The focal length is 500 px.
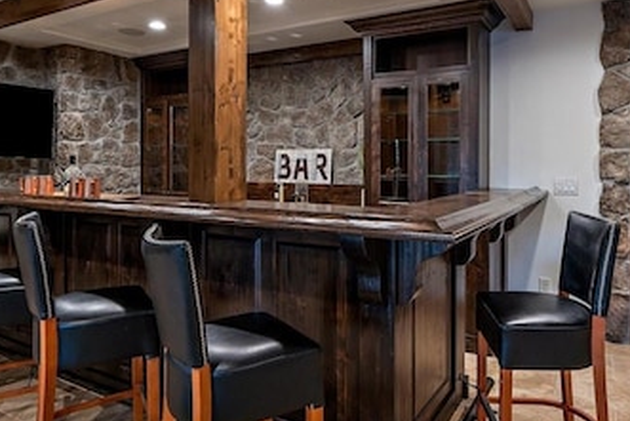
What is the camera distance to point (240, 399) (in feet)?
4.63

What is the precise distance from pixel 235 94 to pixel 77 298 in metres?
1.21

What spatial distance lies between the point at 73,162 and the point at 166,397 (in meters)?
4.41

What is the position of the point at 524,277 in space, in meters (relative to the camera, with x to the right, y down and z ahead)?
(1.65, 0.51, 3.84)

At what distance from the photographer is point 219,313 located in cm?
225

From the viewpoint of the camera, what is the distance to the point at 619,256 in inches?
137

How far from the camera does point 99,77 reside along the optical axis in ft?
18.1

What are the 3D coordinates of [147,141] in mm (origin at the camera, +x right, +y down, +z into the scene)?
(-1929, -834, 5968)

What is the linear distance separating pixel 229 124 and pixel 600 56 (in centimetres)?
276

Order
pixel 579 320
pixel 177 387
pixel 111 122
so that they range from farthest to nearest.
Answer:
pixel 111 122
pixel 579 320
pixel 177 387

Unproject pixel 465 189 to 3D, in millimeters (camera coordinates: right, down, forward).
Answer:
(1181, -175, 3784)

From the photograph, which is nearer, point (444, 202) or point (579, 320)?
point (579, 320)

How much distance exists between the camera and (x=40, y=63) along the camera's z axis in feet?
17.2

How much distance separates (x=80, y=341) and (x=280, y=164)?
3388 millimetres

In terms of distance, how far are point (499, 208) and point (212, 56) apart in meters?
1.57

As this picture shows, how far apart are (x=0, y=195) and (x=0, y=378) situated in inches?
41.8

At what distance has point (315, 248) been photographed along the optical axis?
1.95 meters

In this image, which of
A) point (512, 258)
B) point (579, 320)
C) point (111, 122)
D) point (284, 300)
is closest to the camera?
point (579, 320)

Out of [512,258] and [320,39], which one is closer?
[512,258]

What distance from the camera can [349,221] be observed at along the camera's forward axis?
1.61m

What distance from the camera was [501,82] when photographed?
12.5 ft

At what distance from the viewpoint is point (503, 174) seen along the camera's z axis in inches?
152

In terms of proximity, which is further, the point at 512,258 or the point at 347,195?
the point at 347,195
